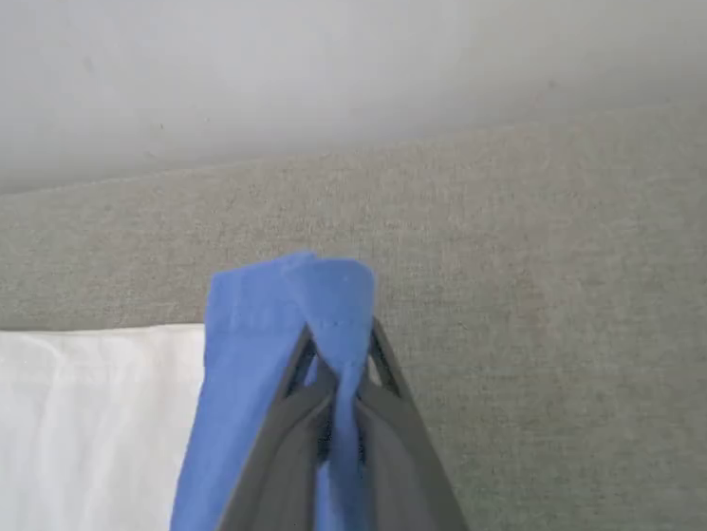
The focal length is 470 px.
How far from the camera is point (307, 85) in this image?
29.9 centimetres

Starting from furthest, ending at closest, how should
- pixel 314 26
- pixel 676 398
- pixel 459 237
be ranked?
1. pixel 314 26
2. pixel 459 237
3. pixel 676 398

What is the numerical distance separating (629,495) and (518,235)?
98 mm

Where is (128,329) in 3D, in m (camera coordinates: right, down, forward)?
(-0.095, 0.027, 0.195)

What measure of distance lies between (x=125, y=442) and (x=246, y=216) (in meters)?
0.110

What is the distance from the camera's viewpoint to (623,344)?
0.163 meters

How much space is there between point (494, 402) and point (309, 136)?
24.5 centimetres

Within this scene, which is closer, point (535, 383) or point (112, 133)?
point (535, 383)

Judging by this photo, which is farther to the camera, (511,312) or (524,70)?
(524,70)

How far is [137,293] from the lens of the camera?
0.207 metres

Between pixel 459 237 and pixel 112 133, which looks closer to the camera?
pixel 459 237

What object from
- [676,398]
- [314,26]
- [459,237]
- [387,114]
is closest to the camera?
[676,398]

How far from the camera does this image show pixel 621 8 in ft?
0.834

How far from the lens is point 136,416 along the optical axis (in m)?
0.171

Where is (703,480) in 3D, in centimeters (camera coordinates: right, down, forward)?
(10.5, 6.5, 13.9)

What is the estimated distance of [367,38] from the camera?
0.269 metres

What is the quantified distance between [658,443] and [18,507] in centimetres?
21.8

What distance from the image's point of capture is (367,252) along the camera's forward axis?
0.199 meters

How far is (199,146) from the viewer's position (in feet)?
1.145

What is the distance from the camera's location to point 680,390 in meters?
0.153

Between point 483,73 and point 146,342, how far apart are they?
9.81 inches

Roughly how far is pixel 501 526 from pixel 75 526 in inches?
5.51

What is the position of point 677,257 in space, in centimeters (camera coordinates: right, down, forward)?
(12.2, -0.3, 17.7)
